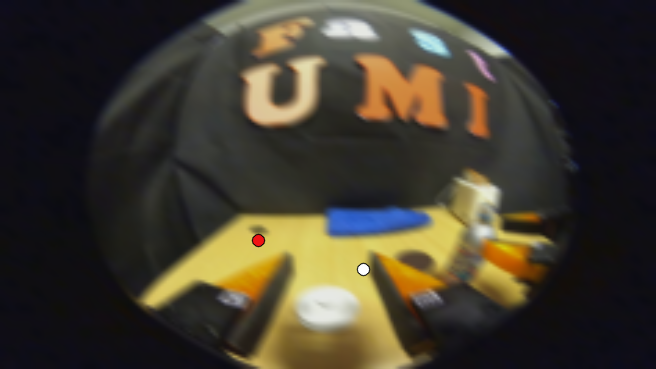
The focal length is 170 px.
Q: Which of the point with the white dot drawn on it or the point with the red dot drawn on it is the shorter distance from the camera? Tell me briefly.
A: The point with the white dot drawn on it is nearer.
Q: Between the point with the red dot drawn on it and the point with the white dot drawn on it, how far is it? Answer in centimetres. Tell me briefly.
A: About 32.3 cm apart.
